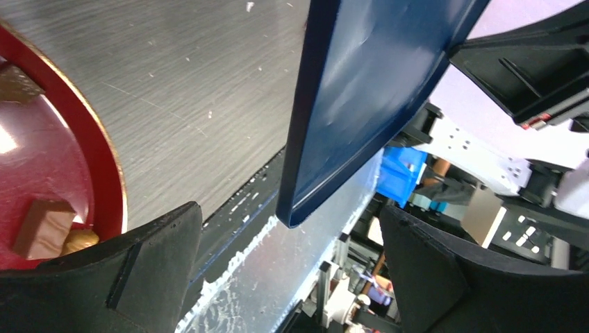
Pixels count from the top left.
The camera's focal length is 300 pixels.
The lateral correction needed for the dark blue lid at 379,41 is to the right.
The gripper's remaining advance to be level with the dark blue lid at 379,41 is 1 inch.
